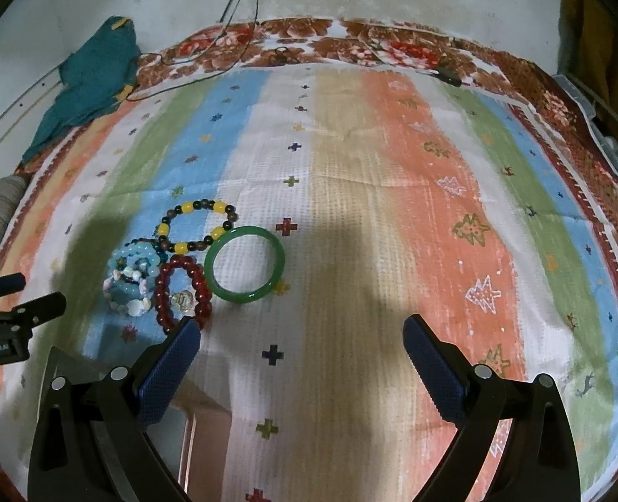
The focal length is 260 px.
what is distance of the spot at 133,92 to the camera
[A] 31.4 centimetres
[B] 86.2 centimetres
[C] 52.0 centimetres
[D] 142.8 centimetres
C
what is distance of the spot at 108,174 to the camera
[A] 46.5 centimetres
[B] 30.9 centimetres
B
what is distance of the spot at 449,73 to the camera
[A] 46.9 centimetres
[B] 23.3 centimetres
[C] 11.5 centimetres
A
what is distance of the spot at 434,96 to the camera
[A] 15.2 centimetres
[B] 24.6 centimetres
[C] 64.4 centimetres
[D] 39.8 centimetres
D
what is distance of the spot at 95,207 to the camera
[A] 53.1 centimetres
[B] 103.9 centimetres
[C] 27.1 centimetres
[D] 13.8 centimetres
C
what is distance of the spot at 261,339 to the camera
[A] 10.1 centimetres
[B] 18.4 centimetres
B
